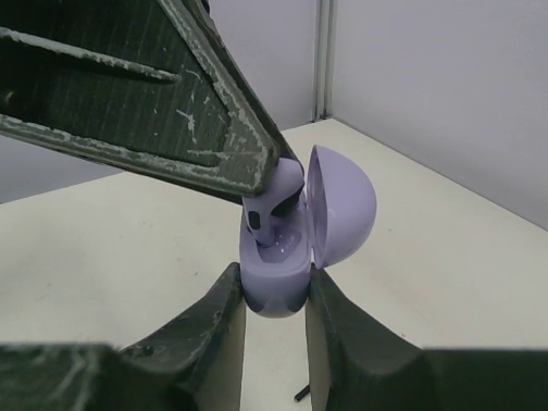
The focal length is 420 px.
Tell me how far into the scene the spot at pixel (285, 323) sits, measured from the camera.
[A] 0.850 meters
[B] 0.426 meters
B
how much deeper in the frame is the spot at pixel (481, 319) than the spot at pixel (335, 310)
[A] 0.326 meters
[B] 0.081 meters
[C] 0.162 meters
A
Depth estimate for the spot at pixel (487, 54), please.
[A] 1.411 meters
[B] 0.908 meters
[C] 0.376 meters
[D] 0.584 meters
D
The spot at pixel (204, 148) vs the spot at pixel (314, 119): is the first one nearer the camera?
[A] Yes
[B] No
A
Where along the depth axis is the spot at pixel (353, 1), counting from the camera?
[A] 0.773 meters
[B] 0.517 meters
A
